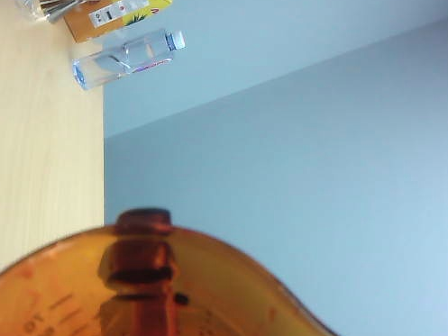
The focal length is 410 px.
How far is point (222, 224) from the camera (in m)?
2.032
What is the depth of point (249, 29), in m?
2.196
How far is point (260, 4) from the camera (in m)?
2.096
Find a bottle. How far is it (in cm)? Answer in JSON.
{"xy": [152, 49], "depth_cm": 80.8}
